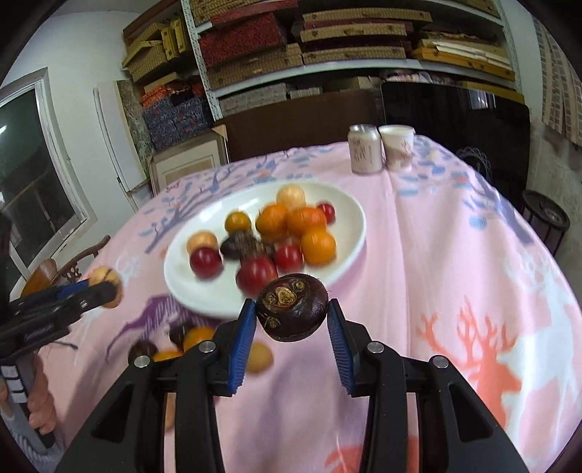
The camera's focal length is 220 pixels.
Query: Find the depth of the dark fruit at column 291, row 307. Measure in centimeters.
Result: 10.9 centimeters
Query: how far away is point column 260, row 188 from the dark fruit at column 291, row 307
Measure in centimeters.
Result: 29.2 centimeters
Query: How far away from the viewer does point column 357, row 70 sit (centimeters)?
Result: 89.3 centimeters
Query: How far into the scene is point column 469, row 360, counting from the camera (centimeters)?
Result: 11.9 centimeters
